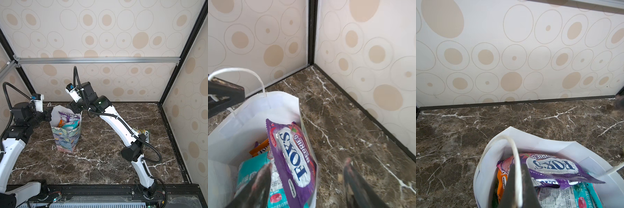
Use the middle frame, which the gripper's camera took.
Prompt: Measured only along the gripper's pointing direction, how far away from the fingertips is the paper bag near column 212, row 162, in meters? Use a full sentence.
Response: The along-axis distance from the fingertips to the paper bag near column 212, row 162 works out to 0.075 m.

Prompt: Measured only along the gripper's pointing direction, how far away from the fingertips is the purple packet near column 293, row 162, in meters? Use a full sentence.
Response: The along-axis distance from the fingertips to the purple packet near column 293, row 162 works out to 0.068 m.

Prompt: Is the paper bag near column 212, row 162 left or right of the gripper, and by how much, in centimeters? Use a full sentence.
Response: To be in line with the paper bag near column 212, row 162, the fingertips should slide 16.6 cm left.

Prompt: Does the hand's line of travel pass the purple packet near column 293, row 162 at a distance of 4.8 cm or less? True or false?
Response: False.

